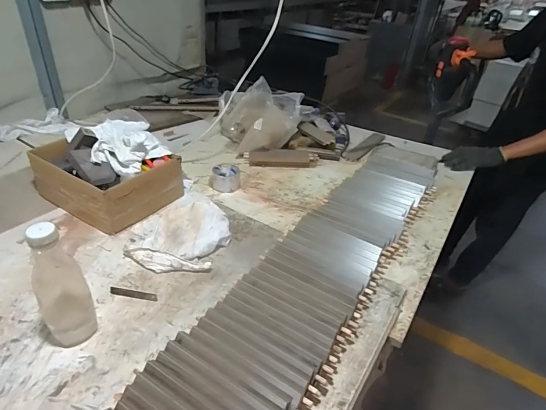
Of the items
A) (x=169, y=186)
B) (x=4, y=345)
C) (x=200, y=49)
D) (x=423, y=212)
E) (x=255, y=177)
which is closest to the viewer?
(x=4, y=345)

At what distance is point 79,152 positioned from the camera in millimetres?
843

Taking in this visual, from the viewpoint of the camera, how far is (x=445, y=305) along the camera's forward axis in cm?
209.4

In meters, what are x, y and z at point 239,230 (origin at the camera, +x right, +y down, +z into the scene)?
(-0.088, 0.066, 0.906)

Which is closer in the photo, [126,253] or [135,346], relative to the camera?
[135,346]

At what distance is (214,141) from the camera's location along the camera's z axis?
4.758 feet

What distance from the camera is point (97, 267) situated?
75.7cm

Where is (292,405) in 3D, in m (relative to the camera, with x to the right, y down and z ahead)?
(0.027, 0.285, 0.503)

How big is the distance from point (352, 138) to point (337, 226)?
0.749m

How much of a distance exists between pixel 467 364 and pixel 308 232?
1335mm

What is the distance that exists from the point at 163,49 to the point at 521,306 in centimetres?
219.5

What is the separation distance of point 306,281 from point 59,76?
118.8 centimetres

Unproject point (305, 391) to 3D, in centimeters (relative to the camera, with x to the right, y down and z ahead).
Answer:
(4.6, 27.3, 52.0)

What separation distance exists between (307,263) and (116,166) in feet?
1.746

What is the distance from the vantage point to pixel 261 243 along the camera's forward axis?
34.35 inches

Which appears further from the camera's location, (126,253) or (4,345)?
(126,253)

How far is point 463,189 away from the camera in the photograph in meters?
1.210

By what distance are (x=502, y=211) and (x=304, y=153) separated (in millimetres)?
1199

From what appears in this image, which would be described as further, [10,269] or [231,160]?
[231,160]

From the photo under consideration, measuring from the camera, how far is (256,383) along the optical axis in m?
0.518

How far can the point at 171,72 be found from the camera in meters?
1.724

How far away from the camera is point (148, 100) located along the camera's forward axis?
1.513 metres

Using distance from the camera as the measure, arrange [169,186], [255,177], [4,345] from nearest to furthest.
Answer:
[4,345], [169,186], [255,177]
